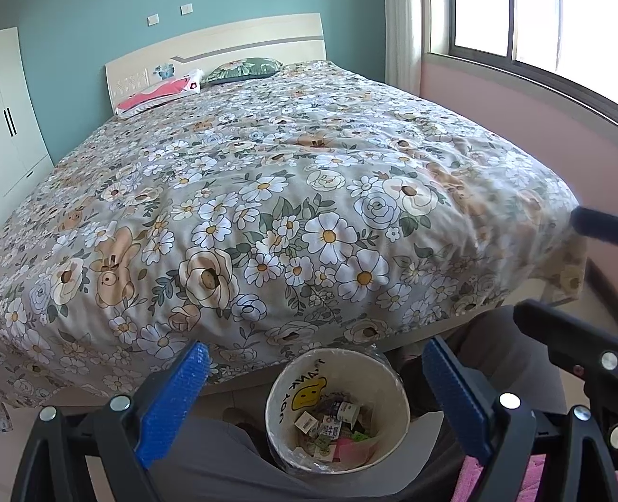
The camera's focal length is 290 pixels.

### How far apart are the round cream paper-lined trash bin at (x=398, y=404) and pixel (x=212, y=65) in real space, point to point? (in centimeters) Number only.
239.8

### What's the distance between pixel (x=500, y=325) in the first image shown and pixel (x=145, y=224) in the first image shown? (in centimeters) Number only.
61.7

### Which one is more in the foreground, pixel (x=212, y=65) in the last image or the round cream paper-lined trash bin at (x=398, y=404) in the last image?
round cream paper-lined trash bin at (x=398, y=404) in the last image

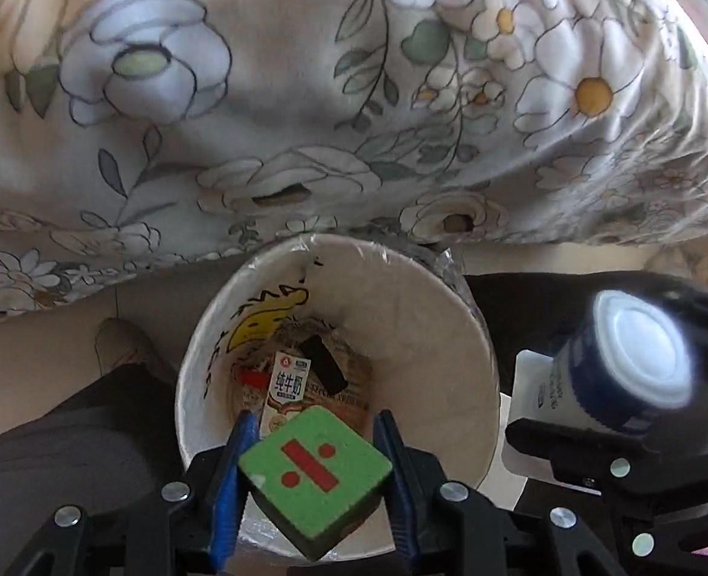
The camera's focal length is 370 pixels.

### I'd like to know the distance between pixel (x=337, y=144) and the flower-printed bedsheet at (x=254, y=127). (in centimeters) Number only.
3.5

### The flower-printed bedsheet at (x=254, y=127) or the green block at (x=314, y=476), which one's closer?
green block

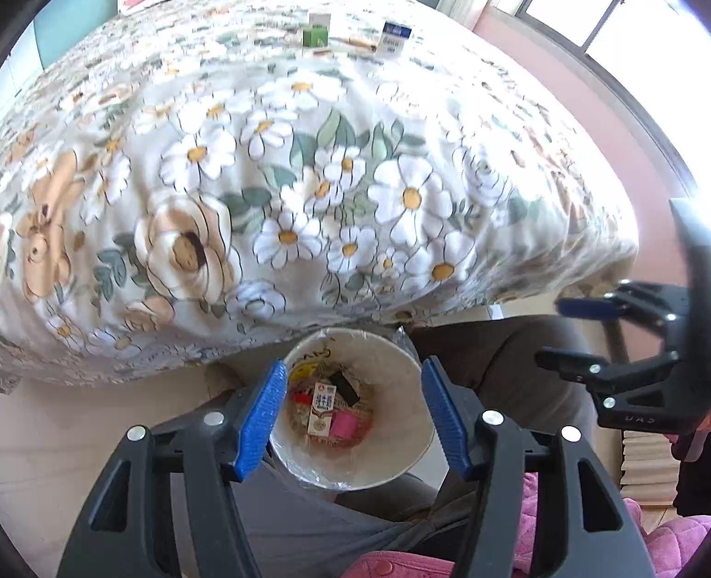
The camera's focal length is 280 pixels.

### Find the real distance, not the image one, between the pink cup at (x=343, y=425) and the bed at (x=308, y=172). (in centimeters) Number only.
53.8

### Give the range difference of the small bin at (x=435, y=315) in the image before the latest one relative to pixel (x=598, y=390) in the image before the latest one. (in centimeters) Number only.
22.4

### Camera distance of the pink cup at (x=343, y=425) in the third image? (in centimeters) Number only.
56.9

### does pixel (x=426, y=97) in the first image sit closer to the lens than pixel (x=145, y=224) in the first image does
no

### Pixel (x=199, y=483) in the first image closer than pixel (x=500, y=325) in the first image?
yes

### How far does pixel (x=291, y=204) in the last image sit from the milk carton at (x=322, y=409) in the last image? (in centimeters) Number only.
50.5

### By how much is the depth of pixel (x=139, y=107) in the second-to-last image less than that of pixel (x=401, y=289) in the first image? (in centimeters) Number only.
35.7

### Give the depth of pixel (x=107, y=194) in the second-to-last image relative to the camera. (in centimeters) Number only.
12.1

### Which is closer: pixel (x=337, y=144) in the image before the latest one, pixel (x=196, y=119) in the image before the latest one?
pixel (x=196, y=119) in the image before the latest one

